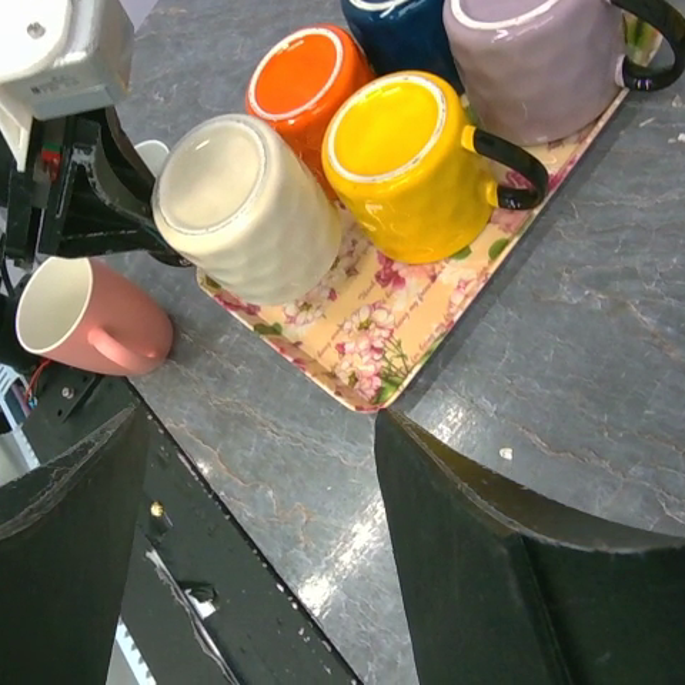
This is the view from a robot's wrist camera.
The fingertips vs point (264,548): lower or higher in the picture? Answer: higher
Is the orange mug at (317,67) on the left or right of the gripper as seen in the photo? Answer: right
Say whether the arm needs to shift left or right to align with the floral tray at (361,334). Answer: right
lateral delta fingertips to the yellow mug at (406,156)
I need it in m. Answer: 0.076 m right
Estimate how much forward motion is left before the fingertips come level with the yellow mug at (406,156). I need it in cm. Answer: 18.7 cm
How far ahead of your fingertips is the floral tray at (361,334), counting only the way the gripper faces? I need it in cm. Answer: 16.6 cm
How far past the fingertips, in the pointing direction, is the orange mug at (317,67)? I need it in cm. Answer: 28.1 cm
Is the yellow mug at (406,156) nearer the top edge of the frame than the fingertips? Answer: yes
